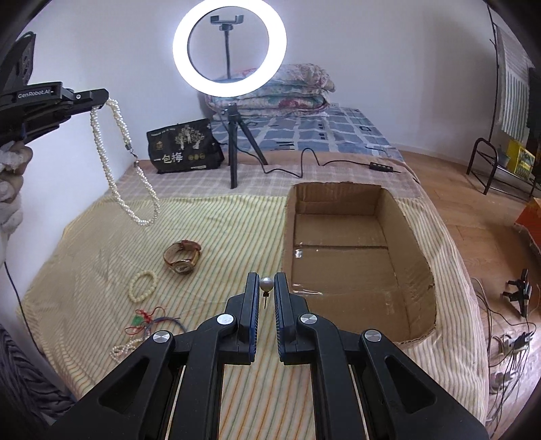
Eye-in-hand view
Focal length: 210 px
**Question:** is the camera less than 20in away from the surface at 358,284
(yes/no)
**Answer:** Yes.

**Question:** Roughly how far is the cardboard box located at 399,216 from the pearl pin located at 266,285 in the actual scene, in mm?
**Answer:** Around 249mm.

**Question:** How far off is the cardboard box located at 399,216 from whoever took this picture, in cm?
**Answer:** Around 26.5cm.

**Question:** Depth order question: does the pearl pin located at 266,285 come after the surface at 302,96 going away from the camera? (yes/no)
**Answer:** No.

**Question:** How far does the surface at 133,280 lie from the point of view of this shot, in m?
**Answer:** Around 0.288m.

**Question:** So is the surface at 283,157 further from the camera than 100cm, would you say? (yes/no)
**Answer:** No.

